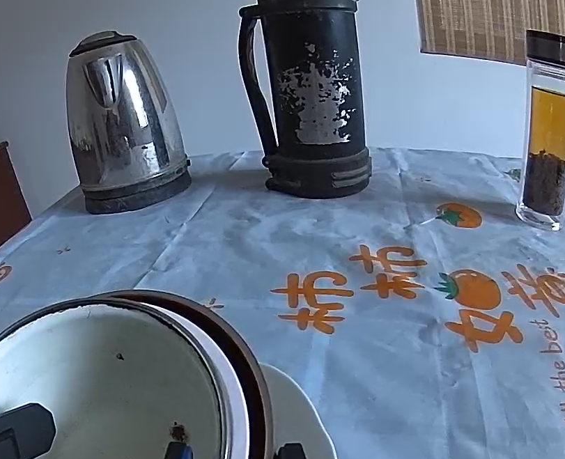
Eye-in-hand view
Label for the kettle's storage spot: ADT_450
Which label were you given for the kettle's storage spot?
ADT_450
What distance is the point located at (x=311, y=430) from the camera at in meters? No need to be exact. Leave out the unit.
0.16
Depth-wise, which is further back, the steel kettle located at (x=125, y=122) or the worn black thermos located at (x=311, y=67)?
steel kettle
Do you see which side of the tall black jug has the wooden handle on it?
The handle is on the left side of the jug, but it is black and doesn't look wooden.
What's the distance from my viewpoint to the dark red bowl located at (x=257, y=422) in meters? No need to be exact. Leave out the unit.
0.11
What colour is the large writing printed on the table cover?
The large writing is orange.
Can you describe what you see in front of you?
I see a table with a patterned cover, holding a kettle, a worn jug with a handle, a clear container of liquid and some stacked dishes.
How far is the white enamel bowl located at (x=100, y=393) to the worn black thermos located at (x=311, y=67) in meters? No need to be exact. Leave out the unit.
0.40
